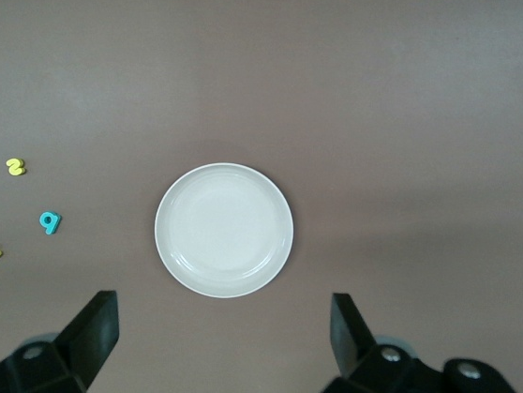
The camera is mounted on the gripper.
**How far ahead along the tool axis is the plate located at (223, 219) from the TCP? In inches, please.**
approx. 14.6 in

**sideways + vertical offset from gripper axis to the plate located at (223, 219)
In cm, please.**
2.7 cm left, 5.7 cm down

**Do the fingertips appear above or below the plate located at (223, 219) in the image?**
below

